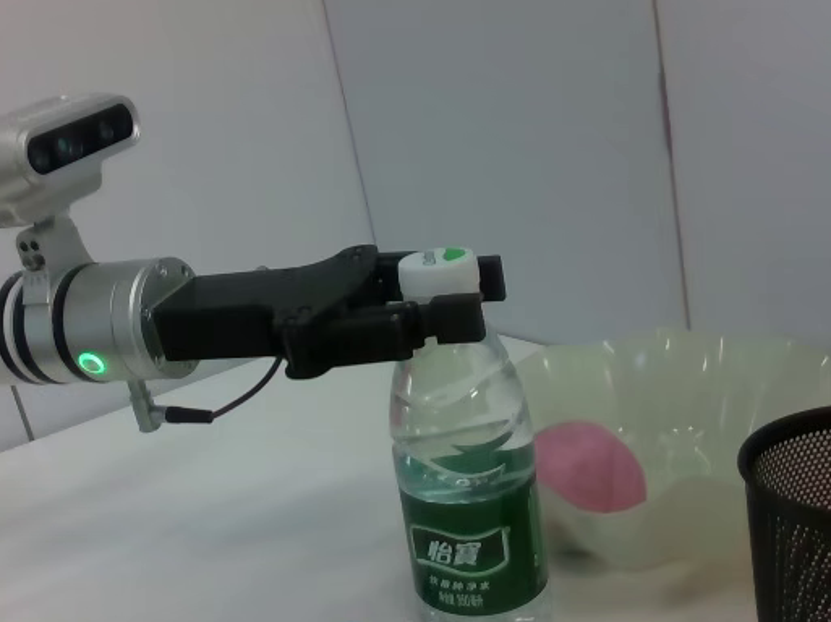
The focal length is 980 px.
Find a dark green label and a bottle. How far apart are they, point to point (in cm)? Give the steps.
Dark green label: at (477, 551), depth ≈ 39.9 cm
Bottle: at (459, 417), depth ≈ 39.3 cm
Gap in the image plane ≈ 5.5 cm
Depth gap = 39.9 − 39.3 = 0.6 cm
Total distance = √(gap in the image plane² + depth gap²) = √(5.5² + 0.6²) = 5.5 cm
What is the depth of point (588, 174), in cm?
68.2
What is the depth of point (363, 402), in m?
0.767
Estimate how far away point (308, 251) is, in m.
0.957
